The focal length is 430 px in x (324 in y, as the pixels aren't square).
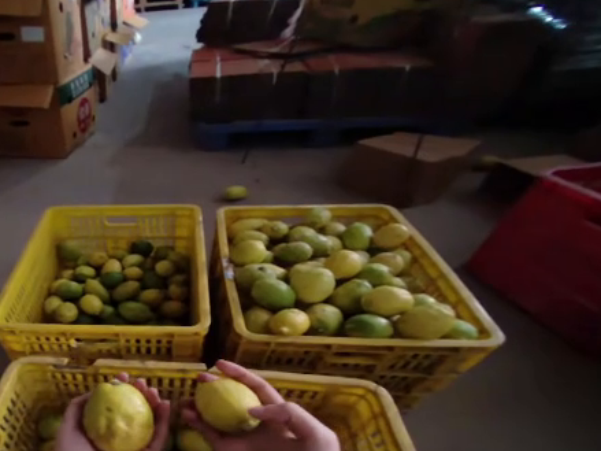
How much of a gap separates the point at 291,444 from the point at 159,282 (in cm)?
72.2

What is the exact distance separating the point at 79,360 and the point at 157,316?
0.882 ft

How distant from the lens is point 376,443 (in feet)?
1.854

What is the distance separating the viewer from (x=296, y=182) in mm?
1774

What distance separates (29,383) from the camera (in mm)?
495

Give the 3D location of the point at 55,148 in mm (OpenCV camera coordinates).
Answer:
(-929, -460, 1703)

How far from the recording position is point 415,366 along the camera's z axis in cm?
76.4

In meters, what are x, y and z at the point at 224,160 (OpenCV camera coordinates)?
(-0.292, -0.344, 1.899)

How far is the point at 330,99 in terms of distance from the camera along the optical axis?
1930mm

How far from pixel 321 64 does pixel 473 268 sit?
3.680ft

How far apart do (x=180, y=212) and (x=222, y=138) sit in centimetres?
104.4

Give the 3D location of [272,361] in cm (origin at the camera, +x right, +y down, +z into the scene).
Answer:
(-2.6, 27.0, 68.6)

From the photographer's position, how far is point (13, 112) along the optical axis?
5.208 feet

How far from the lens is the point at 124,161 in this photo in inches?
72.81

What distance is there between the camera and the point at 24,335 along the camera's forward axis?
56.7 cm

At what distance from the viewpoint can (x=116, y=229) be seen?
993 mm
